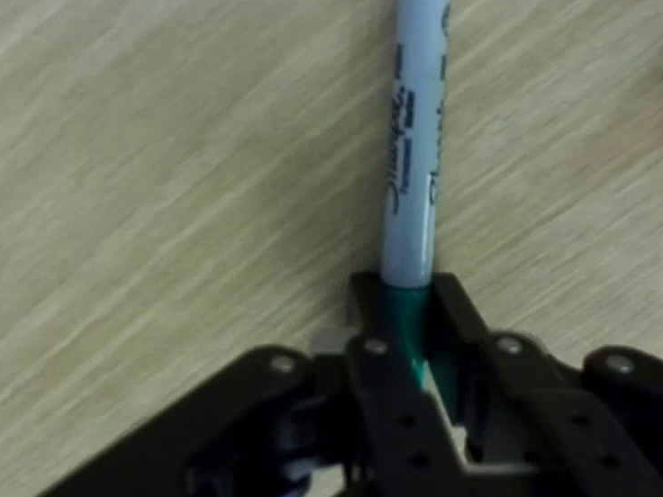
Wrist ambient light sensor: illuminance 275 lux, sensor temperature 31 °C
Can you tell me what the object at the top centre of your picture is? It is a Sharpie marker.
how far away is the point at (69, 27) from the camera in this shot 14.2cm
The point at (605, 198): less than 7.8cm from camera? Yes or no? no
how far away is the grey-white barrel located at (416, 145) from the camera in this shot 15.1cm
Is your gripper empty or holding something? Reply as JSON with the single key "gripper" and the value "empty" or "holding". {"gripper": "holding"}
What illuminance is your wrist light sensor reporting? My wrist light sensor is reporting 275 lux.
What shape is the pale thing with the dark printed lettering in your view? It is long, thin and cylindrical.
